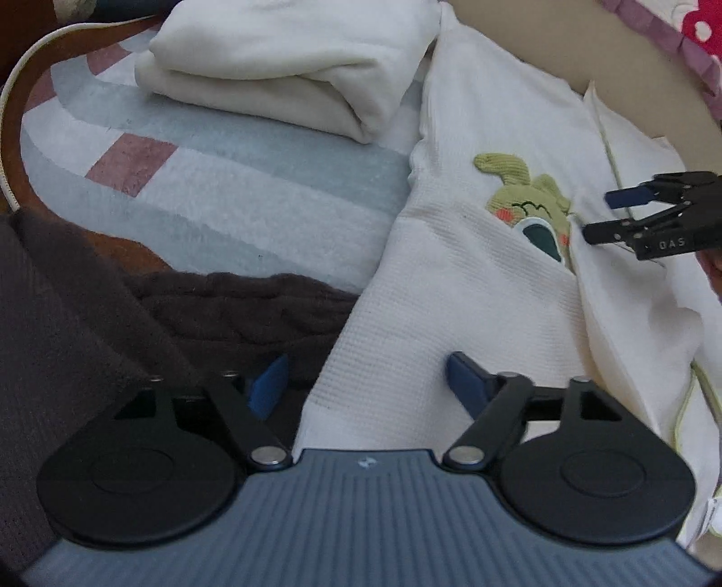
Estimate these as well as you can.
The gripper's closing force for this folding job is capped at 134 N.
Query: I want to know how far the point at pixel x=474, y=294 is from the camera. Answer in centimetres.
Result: About 18.4 centimeters
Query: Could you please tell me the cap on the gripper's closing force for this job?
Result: The closing force is capped at 134 N.
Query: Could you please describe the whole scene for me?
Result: A white textured cloth item with a smiling green character on it lies in the middle, with a folded white cloth above it and dark brown fabric to the left. Beneath them is a surface patterned in grey, white and dull red. A gripper with two black and blue fingers fills the bottom of the view, and another black gripper comes in from the right.
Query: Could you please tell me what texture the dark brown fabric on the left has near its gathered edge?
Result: Ribbed and gathered
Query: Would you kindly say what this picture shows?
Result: A gripper's view of white and dark brown fabric items lying on a patterned surface, with another gripper reaching in from the right.
